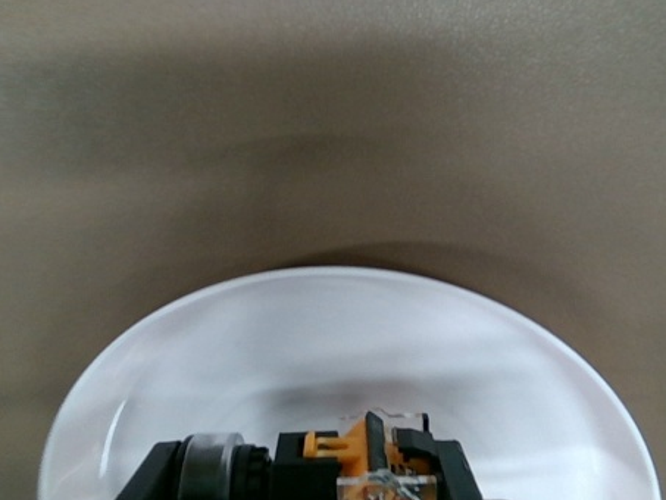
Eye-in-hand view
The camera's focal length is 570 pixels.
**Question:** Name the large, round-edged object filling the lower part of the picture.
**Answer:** A white plate

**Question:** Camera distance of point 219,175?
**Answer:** 0.143 m.

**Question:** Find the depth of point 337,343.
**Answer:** 0.149 m.

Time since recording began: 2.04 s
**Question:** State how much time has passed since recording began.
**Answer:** 2.04 seconds have passed since recording began.

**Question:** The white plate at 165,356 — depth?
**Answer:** 0.152 m.

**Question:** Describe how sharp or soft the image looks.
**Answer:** The image is rather soft and slightly blurry, with some grain.

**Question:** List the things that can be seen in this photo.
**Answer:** A shiny white plate, a plain brownish surface, and a black, grey, orange and clear plastic device at the bottom edge.

